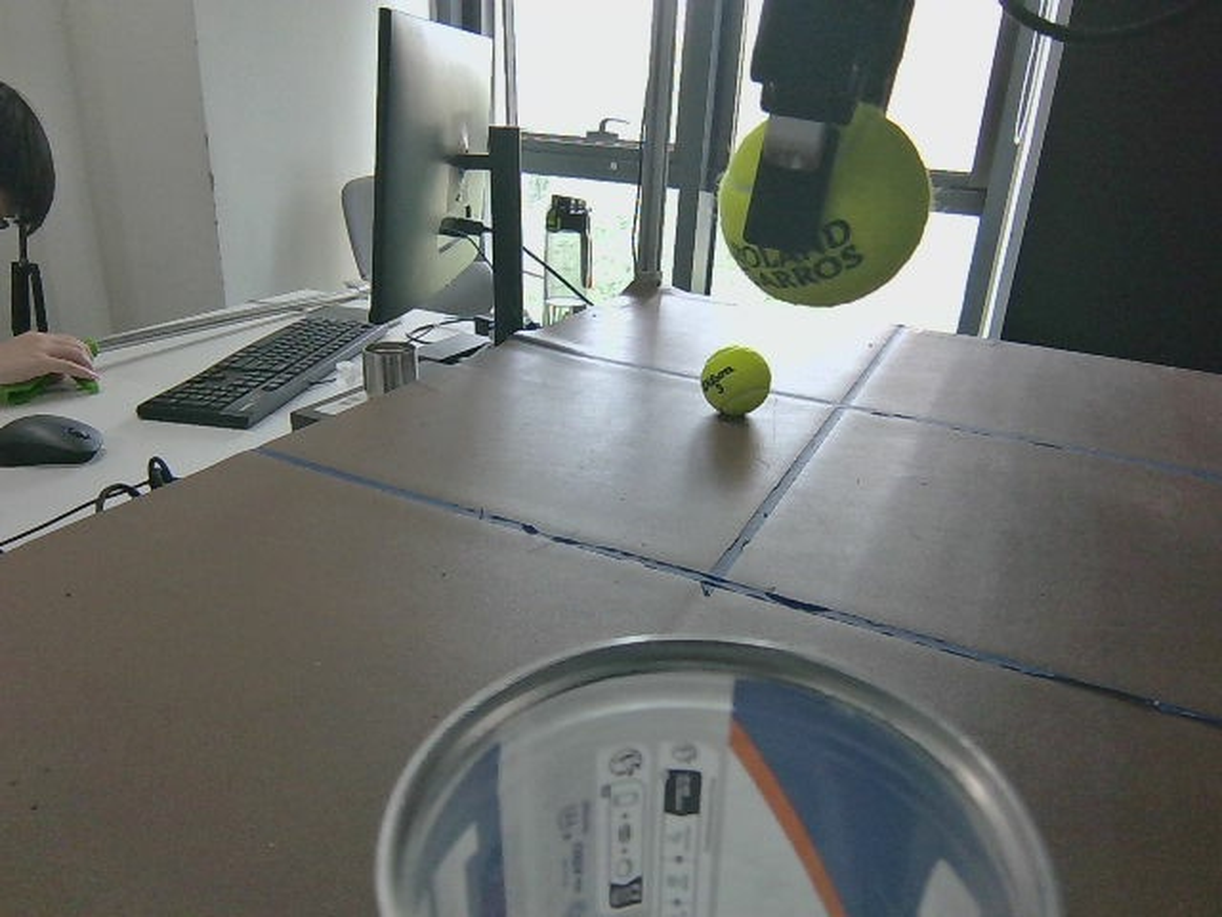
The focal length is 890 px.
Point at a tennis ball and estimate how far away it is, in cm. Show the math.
Position in the image: (736, 381)
Edge pixels: (701, 381), (770, 381)
Size in the image = 770 − 701 = 69 px
True size ≈ 6.5 cm
Depth = focal length × true size ÷ size in the image = 890 × 6.5 ÷ 69 = 83.8 cm
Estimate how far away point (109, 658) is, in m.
0.471
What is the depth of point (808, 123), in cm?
25.6
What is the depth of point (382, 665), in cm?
47.6
